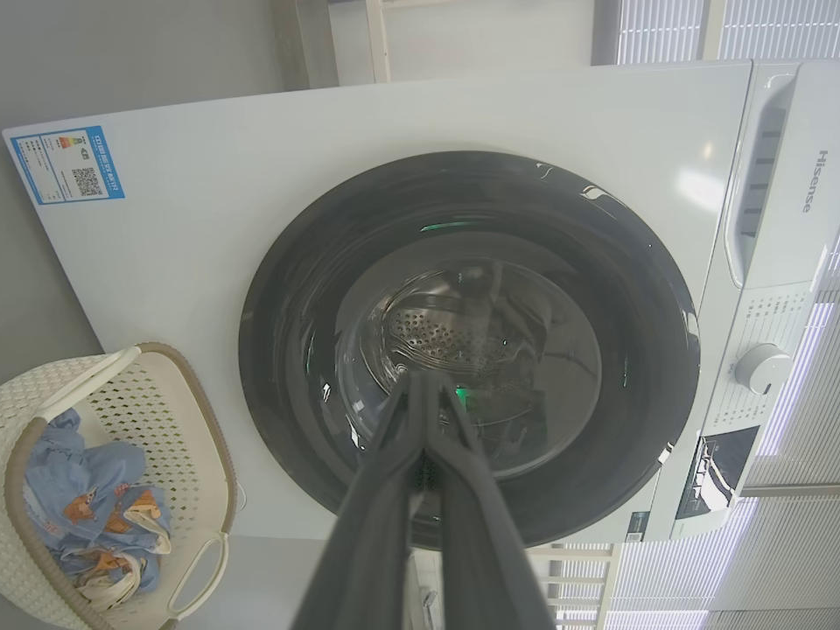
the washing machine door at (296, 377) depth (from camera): 47.4 centimeters.
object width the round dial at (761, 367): 5.2 centimeters.
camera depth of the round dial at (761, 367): 45.9 centimeters.
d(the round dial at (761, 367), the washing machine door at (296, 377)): 50.8 centimeters.
